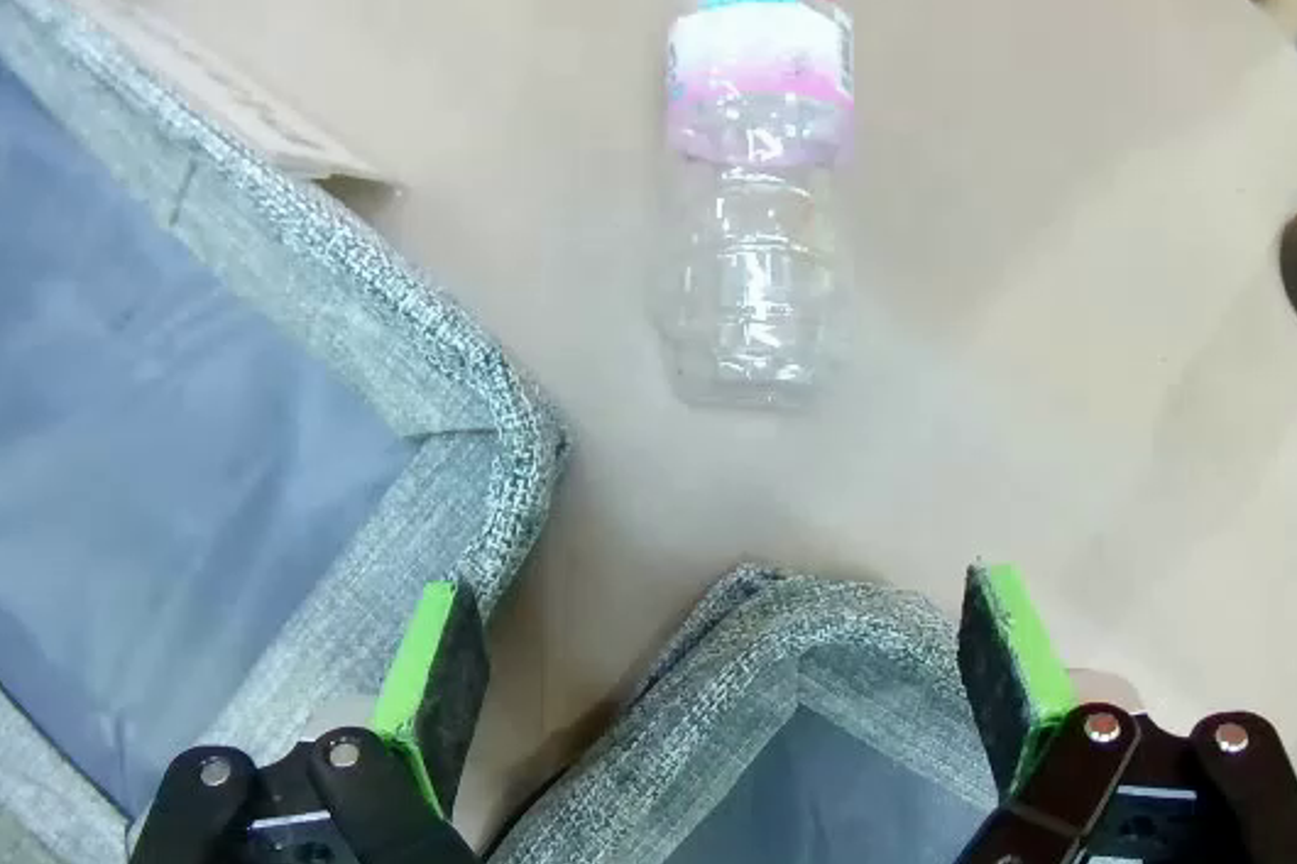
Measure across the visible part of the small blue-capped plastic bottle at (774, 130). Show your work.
Physical span ≈ 5.0 cm
Opposite edges: (666, 125), (850, 135)
Span in pixels = sqrt((850 - 666)^2 + (135 - 125)^2) = 184 px
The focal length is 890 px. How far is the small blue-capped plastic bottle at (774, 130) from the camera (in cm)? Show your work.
Depth = focal length * physical span / span in pixels = 890 * 5.0 / 184 = 24.2 cm
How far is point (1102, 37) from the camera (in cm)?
30.3
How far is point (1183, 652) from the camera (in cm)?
27.7
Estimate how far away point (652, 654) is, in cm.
25.2
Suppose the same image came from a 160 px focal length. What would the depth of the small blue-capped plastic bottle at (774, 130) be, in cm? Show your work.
Depth = focal length * physical span / span in pixels = 160 * 5.0 / 184 = 4.3 cm
